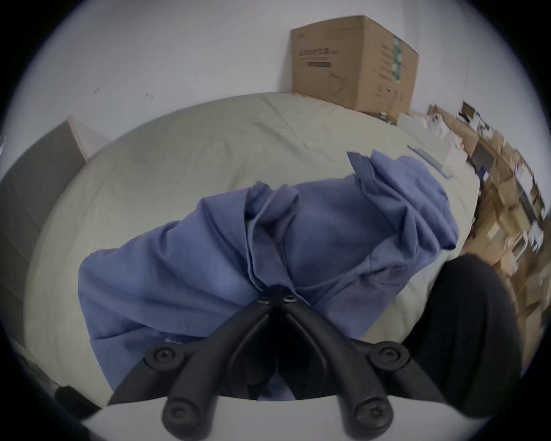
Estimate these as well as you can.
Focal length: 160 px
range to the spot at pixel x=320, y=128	13.5 inches.
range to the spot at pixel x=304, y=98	26.7 inches.
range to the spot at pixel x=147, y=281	3.7 inches.
